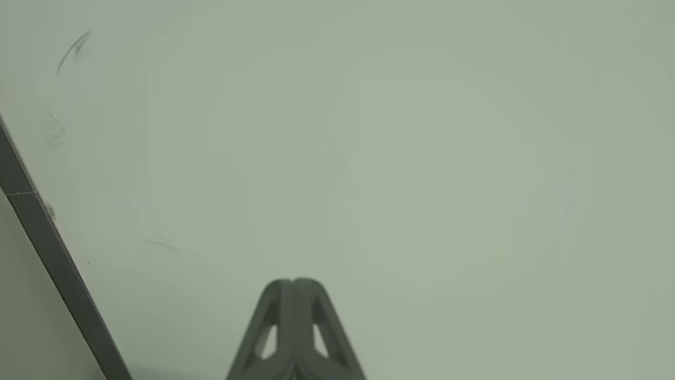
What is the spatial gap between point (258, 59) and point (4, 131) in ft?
1.099

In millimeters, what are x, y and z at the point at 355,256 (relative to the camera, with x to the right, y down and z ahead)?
(20, 79, 591)

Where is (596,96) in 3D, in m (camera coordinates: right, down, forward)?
(0.241, -0.086, 0.487)

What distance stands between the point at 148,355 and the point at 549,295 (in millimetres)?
569

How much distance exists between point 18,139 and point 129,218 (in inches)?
6.38

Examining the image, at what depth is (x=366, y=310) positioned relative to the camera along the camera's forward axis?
61.9 centimetres

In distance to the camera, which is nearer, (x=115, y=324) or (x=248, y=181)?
(x=248, y=181)

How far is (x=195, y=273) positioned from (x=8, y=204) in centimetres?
27.2

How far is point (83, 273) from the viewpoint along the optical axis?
0.680m

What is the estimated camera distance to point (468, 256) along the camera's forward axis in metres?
0.568

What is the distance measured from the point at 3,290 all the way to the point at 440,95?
596 mm

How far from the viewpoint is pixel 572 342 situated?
600mm

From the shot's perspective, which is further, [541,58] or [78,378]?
[78,378]

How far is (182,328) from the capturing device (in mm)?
699

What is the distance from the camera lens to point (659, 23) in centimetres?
45.2

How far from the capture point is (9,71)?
0.541 meters

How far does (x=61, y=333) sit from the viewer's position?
28.34 inches

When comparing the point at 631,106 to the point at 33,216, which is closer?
the point at 631,106

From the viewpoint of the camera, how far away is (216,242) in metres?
0.621

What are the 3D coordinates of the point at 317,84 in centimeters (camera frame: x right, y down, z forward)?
(-2.1, -10.5, 51.1)

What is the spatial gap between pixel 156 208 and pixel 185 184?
5.9 cm
